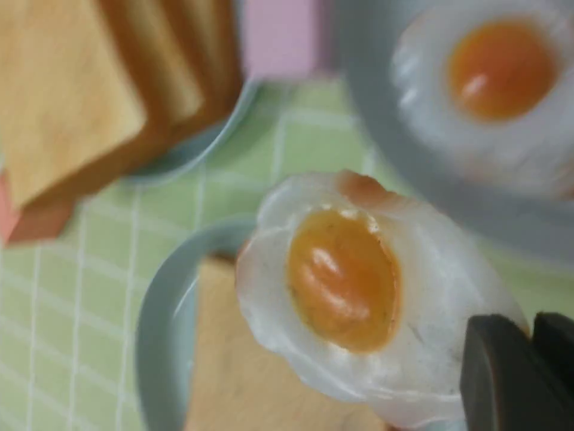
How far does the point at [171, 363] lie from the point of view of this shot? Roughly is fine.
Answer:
Roughly 31 cm
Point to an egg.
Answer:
[345, 281]
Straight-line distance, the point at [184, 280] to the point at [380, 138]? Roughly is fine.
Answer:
Roughly 14 cm
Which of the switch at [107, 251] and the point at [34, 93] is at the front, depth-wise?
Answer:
I can't see the switch here.
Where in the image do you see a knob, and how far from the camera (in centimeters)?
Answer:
I don't see a knob.
